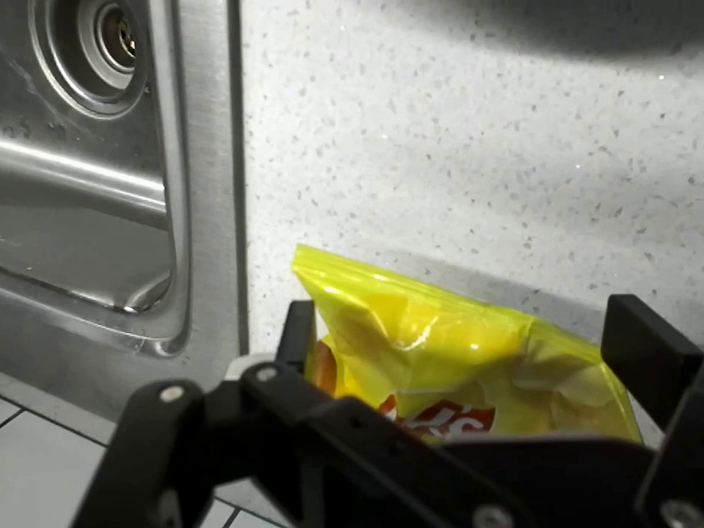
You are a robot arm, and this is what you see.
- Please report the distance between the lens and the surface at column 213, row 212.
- ~262mm.
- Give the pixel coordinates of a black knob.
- I don't see any black knob in this image.
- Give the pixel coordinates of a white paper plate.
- This photo doesn't show any white paper plate.
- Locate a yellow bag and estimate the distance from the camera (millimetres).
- column 428, row 337, 188mm
